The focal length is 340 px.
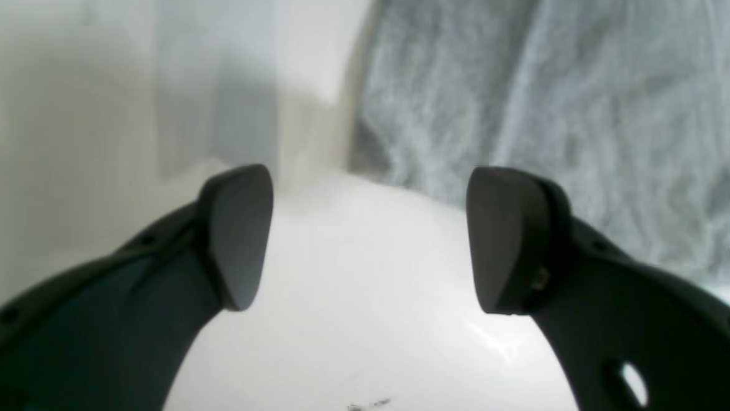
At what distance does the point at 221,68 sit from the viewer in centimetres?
12.5

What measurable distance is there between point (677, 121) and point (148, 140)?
266 millimetres

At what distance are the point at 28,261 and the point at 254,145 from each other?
81mm

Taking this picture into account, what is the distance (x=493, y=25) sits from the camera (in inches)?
5.85

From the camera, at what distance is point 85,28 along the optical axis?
0.11 meters

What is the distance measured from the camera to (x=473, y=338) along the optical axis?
15.5 centimetres

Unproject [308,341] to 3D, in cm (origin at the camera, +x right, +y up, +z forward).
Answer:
(-2.2, -5.4, 13.4)

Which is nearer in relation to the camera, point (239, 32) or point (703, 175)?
point (239, 32)

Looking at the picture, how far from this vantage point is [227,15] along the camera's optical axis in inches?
4.95

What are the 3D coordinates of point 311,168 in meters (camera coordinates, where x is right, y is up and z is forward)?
(-0.021, 0.014, 0.134)

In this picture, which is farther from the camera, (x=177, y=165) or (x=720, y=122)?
(x=720, y=122)

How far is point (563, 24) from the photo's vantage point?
16.4 cm

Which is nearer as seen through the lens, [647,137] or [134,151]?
[134,151]

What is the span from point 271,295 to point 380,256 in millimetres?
46

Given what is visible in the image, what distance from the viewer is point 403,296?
5.69 inches

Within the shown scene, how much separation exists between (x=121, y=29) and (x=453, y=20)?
4.86 inches

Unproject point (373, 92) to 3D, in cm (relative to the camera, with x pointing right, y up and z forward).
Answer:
(0.4, 4.5, 13.8)

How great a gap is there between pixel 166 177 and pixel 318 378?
0.10 m

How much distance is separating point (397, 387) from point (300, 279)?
0.06 m

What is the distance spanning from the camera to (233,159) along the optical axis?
0.413ft

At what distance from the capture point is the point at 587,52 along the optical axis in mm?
168
